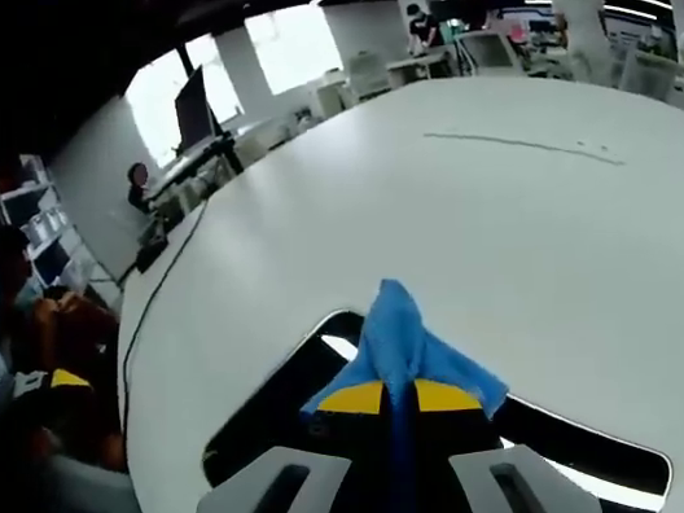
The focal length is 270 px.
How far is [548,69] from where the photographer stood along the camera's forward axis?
3.958 feet

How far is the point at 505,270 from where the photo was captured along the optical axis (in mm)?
154

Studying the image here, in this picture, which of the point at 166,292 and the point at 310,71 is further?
the point at 310,71

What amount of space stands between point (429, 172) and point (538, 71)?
6.052 feet

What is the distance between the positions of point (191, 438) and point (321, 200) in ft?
0.95

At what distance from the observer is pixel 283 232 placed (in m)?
0.31

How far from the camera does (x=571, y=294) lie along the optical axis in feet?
0.39

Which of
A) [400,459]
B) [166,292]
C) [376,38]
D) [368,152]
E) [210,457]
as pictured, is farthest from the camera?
[376,38]

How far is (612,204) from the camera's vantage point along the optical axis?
14.5cm

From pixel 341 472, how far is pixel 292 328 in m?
0.15

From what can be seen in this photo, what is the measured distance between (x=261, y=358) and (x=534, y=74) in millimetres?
2037

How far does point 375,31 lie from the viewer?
4.22 metres

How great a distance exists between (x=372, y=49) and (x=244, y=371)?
600.7 cm

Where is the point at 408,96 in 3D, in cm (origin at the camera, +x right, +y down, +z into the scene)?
(18.3, -48.6, 70.8)

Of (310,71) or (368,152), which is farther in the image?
(310,71)

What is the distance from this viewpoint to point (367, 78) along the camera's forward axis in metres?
2.90

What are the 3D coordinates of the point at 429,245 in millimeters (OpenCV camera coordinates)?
(66, -9, 201)

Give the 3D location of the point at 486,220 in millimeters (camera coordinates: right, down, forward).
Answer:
(114, -29, 195)

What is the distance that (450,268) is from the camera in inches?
6.91

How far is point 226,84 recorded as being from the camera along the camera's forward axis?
374.1 centimetres

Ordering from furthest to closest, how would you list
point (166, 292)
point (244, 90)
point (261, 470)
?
point (244, 90) > point (166, 292) > point (261, 470)

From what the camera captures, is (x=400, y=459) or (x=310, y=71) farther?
(x=310, y=71)

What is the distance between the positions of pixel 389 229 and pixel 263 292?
126 millimetres
